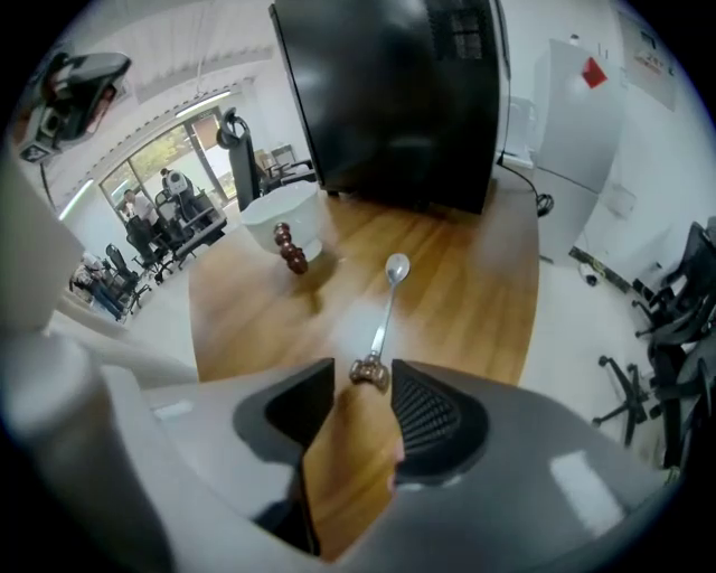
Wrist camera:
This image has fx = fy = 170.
| the spoon near (397,268) depth from viewpoint | 18.1 centimeters. |
| the cup near (281,218) depth | 15.5 centimeters. |
| camera-to-pixel (341,171) distance | 31.2 centimeters. |
